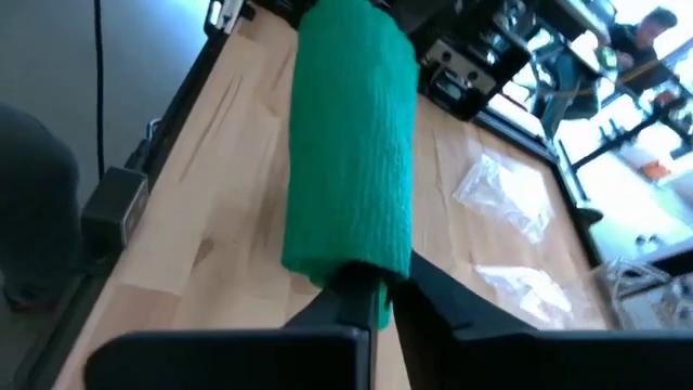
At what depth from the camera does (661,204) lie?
12.868 ft

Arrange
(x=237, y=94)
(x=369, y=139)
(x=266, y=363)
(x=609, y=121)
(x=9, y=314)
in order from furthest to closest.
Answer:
1. (x=609, y=121)
2. (x=9, y=314)
3. (x=237, y=94)
4. (x=369, y=139)
5. (x=266, y=363)

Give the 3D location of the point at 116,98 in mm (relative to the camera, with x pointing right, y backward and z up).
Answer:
(-794, -1163, 329)

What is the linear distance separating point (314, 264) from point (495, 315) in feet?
0.14

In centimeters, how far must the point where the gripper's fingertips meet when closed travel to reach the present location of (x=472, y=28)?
15.0

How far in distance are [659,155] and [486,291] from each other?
4.79m

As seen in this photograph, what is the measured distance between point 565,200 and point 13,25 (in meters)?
1.68

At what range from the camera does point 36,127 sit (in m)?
0.44

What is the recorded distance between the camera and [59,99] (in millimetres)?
1065

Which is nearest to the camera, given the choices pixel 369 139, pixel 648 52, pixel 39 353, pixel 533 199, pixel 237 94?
pixel 369 139

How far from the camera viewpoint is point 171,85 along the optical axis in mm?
1304

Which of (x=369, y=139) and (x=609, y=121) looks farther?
(x=609, y=121)

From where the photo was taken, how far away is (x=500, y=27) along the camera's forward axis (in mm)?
191

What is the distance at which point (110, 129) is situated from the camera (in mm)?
1096

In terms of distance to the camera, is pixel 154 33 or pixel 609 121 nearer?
pixel 154 33

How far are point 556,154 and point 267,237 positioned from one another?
0.76 meters

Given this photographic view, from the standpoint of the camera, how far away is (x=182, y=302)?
27.2cm

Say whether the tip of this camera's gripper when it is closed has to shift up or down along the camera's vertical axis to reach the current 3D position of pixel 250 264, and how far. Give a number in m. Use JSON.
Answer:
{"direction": "down", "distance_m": 0.044}

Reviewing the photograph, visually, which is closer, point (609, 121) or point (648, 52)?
point (648, 52)

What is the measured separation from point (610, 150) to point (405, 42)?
12.272ft

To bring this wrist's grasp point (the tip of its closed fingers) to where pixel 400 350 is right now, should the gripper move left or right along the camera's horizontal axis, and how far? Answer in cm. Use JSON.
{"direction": "right", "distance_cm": 3.7}

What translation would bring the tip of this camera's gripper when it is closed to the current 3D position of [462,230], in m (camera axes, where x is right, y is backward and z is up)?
(0.149, -0.399, -0.031)

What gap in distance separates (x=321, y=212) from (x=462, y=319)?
0.04 meters

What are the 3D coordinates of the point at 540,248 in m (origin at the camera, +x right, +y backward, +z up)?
(0.319, -0.592, -0.089)

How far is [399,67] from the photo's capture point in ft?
0.39

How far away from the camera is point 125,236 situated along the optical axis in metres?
0.25

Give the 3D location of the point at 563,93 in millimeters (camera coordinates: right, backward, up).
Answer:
(1701, -2807, 827)
